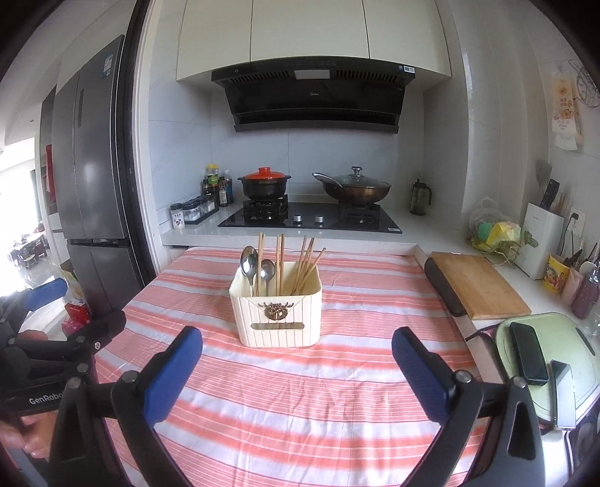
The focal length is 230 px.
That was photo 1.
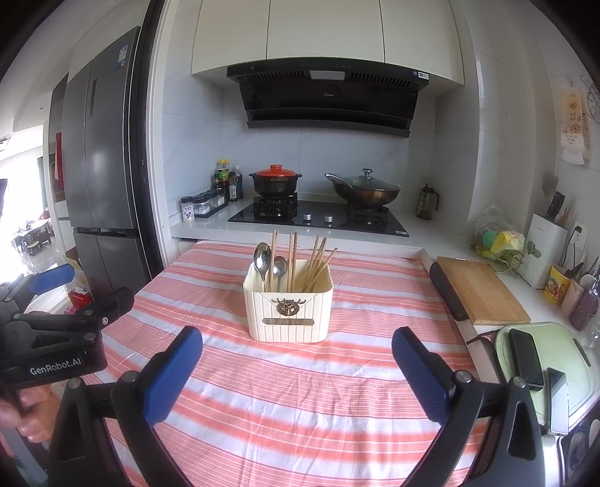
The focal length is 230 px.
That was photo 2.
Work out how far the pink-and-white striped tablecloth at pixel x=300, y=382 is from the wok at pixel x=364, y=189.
about 76.3 centimetres

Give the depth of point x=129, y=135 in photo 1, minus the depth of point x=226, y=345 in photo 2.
19.8 centimetres

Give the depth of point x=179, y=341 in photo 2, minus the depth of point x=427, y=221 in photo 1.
-90.1 centimetres

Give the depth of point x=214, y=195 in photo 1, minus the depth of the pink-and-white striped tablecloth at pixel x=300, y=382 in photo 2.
83.1 centimetres

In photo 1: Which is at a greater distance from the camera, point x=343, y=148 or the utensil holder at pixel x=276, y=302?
point x=343, y=148

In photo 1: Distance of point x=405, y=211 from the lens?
about 116.2 centimetres

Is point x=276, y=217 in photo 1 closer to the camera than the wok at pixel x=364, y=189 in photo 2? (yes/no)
no

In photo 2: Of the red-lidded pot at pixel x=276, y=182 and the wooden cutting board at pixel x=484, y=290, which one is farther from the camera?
the red-lidded pot

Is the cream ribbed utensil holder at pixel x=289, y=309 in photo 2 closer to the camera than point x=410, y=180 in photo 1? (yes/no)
yes

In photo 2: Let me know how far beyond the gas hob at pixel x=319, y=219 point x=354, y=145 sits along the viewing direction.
about 17.4 centimetres

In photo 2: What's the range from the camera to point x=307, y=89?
about 90.2 centimetres

